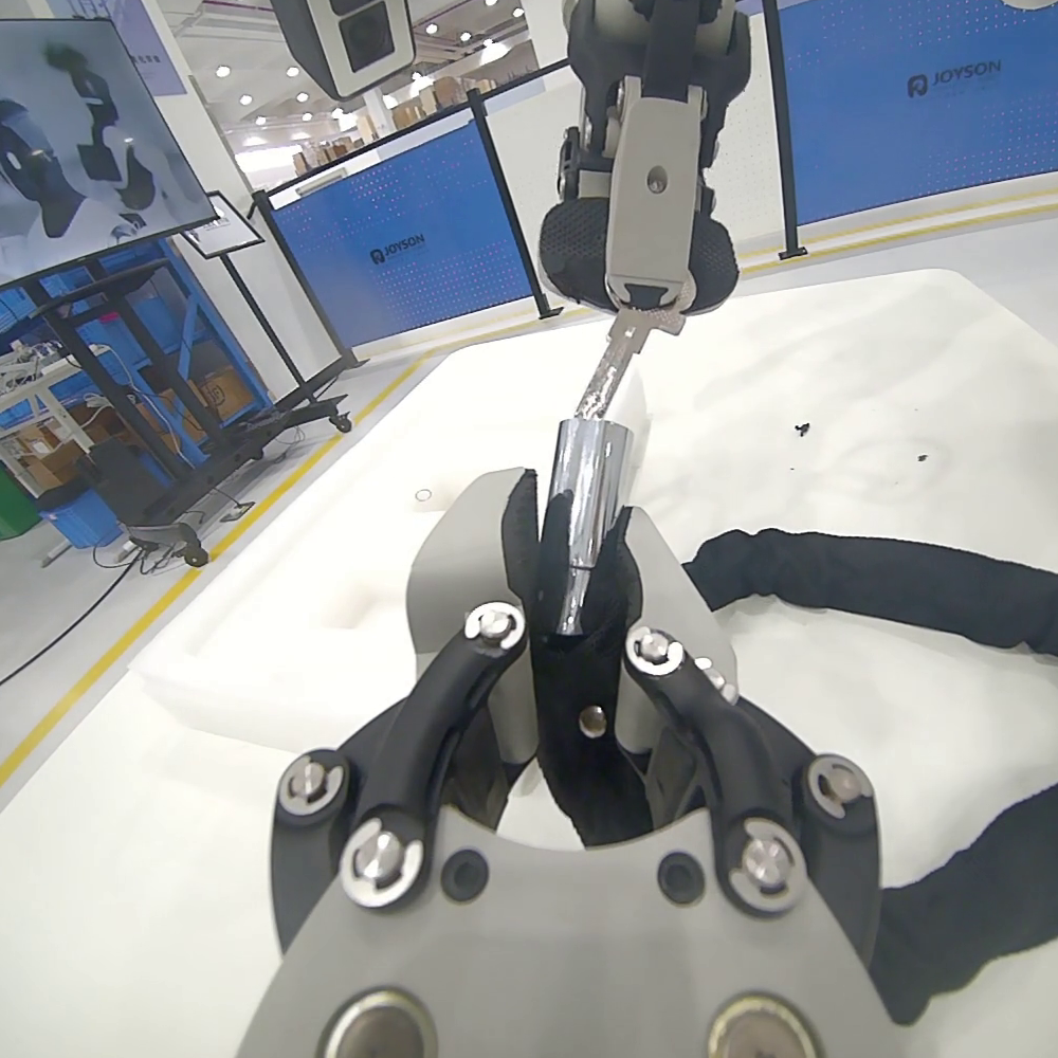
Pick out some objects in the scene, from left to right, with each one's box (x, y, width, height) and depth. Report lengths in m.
- cardboard box: [8, 420, 54, 38], 2.126 m
- cardboard box: [19, 442, 65, 49], 2.198 m
- black monitor stand: [25, 259, 326, 308], 1.909 m
- blue plastic bin: [40, 491, 82, 57], 2.193 m
- cardboard box: [68, 403, 59, 39], 2.053 m
- white foam tray: [131, 322, 516, 429], 0.236 m
- cardboard box: [198, 366, 57, 55], 2.721 m
- blue barrier panel: [273, 123, 259, 223], 2.979 m

